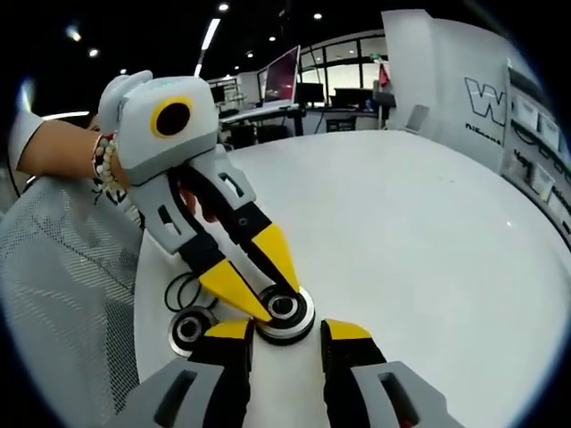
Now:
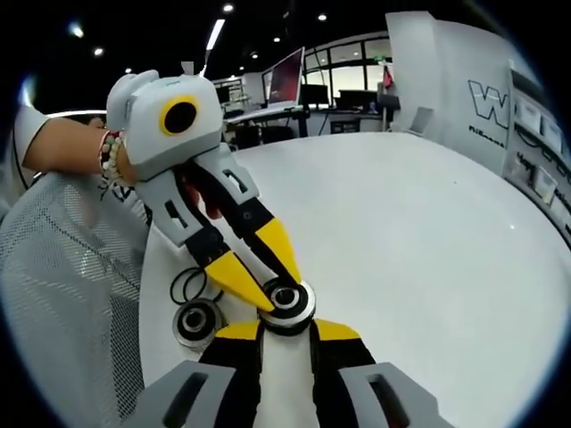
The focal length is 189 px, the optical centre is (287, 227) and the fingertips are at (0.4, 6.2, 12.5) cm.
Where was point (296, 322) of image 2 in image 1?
[295, 332]
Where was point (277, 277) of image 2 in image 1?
[275, 285]
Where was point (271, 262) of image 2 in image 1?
[268, 270]
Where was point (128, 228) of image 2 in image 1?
[122, 233]
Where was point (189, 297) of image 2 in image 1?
[184, 304]
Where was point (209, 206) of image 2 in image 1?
[205, 209]
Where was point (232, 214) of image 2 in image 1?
[227, 219]
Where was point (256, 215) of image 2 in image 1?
[253, 221]
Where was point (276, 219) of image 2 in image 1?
[273, 225]
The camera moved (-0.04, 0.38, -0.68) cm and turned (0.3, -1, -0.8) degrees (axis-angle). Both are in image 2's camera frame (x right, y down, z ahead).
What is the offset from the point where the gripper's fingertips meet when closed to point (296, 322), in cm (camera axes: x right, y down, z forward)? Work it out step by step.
Same point in image 1: (295, 332)
Lens distortion: too large to triangulate
Depth ~ 11.1 cm
Right of the camera ~ 0.6 cm
Down from the camera ~ 6.1 cm
From the fingertips = (right, down, depth) - fingertips = (0.6, 6.1, 11.1) - (0.4, 6.2, 12.5) = (0.2, -0.1, -1.4) cm
Would closing now pinch that exact spot? yes
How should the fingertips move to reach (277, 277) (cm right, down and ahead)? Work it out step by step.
Same point in image 1: (275, 285)
Lens distortion: small
With the camera's turn undone = (275, 285) rotated by (-0.3, 1, 0.8) degrees = (277, 286)
Disparity in y = 286 - 277 = 9 px, too small to triangulate
Depth ~ 13.8 cm
Right of the camera ~ -0.7 cm
Down from the camera ~ 3.8 cm
From the fingertips = (right, down, depth) - fingertips = (-0.7, 3.8, 13.8) - (0.4, 6.2, 12.5) = (-1.1, -2.4, 1.3) cm
Would closing now pinch that exact spot? no
